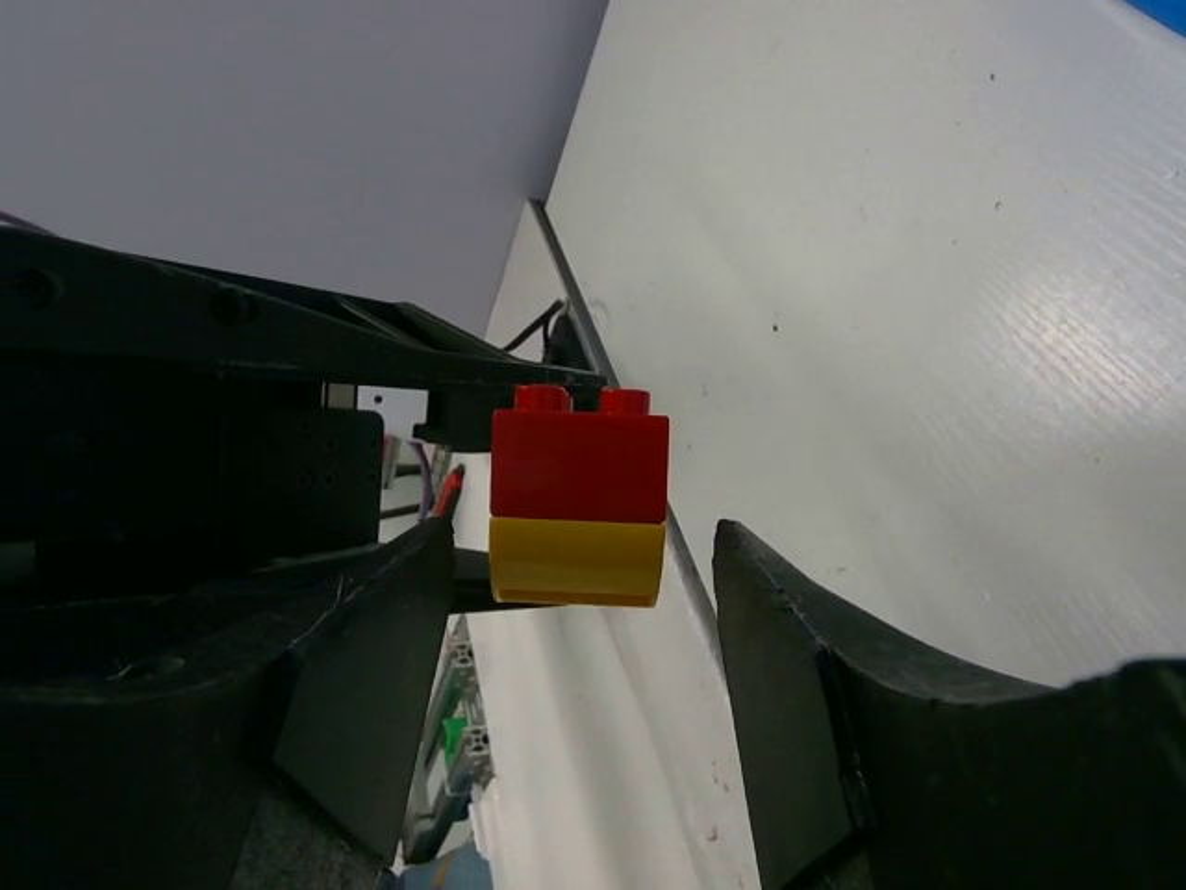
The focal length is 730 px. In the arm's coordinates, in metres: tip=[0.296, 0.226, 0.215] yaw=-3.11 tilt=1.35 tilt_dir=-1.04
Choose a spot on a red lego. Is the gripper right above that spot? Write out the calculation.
Red lego: at (569, 464)
Going straight down, the gripper lands at: (1161, 541)
Offset right in the image ≈ 0.028 m, after correcting for the viewing angle (in raw pixels, the point is left of the landing spot)
Offset up in the image ≈ 0.010 m
Image right, in the arm's axes = (cos(yaw), sin(yaw)) = (cos(-3.11), sin(-3.11)) = (-1.000, -0.032)
Image up, in the arm's axes = (-sin(yaw), cos(yaw)) = (0.032, -1.000)
Move = offset right × image right + offset up × image up = 0.028 × (-1.000, -0.032) + 0.010 × (0.032, -1.000) = (-0.028, -0.011) m
Target = tip + move = (0.296, 0.226) + (-0.028, -0.011) = (0.268, 0.215) m
Length of the move = √((-0.028)² + (-0.011)²) = 0.030 m
Lined up (within 0.02 m)? 0.030 ≥ 0.02, so no
